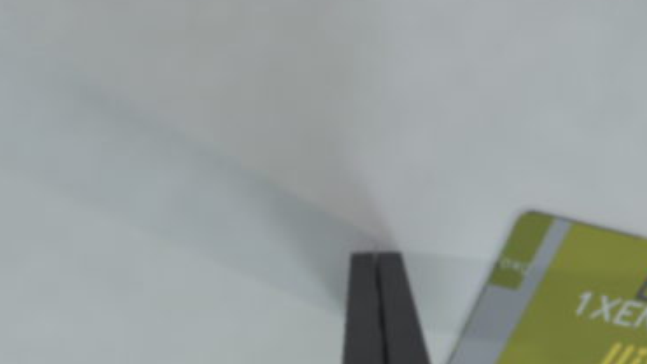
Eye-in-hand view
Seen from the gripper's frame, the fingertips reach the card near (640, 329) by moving 6 cm to the right, 1 cm down and 0 cm back.
